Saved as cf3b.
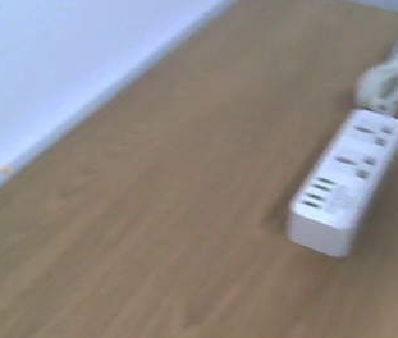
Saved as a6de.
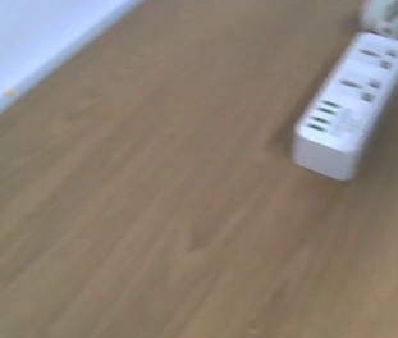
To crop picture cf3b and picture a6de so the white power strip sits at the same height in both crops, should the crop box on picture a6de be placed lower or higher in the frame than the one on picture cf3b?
higher
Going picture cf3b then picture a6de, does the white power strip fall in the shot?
no
